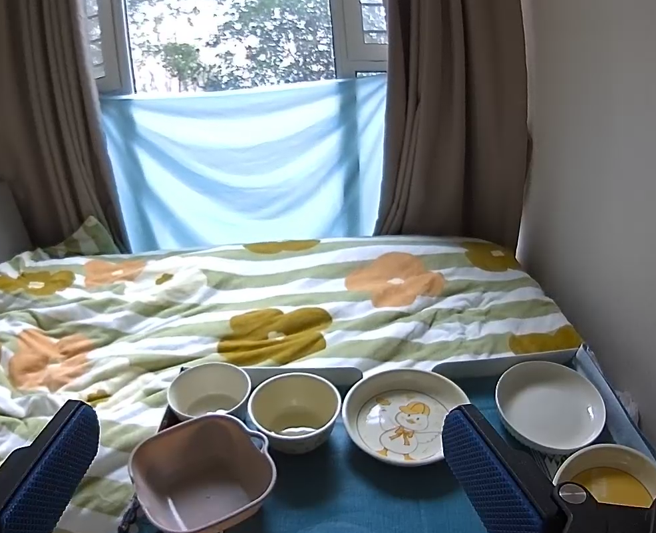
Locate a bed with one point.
<205, 307>
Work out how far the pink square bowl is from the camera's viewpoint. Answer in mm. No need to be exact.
The depth is 442 mm.
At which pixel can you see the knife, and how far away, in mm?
No knife in view, so I can't say.
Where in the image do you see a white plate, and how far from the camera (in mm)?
<551, 404>, 520 mm
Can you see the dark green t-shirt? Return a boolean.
False
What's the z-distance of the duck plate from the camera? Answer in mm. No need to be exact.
529 mm.
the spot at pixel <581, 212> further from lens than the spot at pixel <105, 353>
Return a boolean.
True
